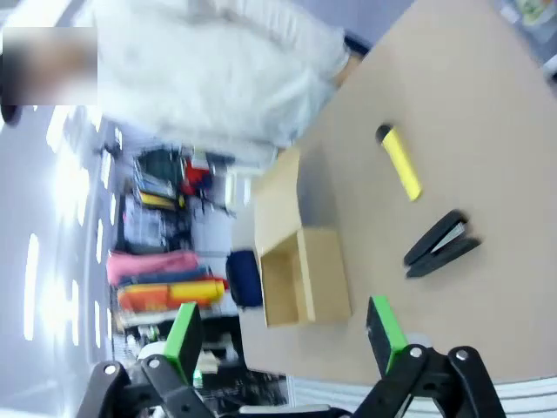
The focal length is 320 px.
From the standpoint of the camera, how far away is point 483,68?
33.3cm

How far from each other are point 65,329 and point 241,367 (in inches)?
128.91

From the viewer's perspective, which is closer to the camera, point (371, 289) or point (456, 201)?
point (456, 201)

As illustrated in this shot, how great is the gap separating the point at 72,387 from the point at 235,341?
11.856 ft

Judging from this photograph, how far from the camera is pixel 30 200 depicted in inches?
110.32

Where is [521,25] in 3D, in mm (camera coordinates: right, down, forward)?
(321, -250, 270)

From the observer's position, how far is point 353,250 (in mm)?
595

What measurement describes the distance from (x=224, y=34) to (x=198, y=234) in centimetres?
639.9

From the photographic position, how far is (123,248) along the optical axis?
2.14 metres

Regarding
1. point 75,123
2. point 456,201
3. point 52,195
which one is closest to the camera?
point 456,201

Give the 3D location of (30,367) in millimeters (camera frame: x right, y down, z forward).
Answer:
(-2642, 1611, 2294)

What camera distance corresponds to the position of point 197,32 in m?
0.64

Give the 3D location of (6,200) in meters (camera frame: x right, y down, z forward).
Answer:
(-2.666, -0.139, 2.250)

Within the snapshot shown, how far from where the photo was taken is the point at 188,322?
121mm

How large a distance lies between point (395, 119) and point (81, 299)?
6220mm

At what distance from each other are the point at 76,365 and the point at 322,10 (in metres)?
5.81

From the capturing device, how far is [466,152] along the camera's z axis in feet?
1.22

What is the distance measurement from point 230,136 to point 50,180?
3926mm

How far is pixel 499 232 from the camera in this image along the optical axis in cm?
32.4

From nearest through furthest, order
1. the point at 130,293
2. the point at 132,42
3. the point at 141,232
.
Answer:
the point at 132,42
the point at 130,293
the point at 141,232

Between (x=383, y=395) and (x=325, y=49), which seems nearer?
(x=383, y=395)

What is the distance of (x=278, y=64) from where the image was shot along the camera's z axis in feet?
2.37

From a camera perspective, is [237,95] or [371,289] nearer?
[371,289]
